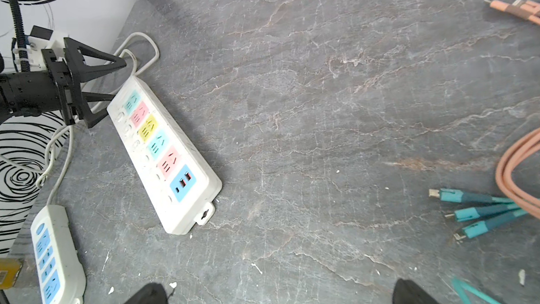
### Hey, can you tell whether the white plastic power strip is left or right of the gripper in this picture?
Left

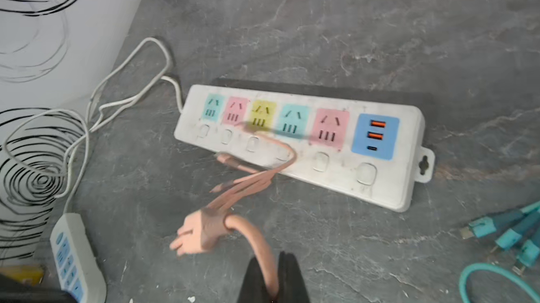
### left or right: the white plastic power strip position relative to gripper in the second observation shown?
Right

